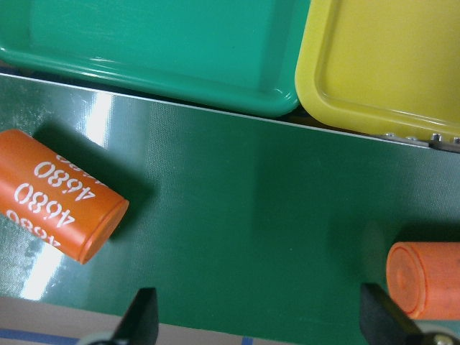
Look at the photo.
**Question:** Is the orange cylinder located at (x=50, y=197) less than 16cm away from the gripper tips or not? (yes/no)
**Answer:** yes

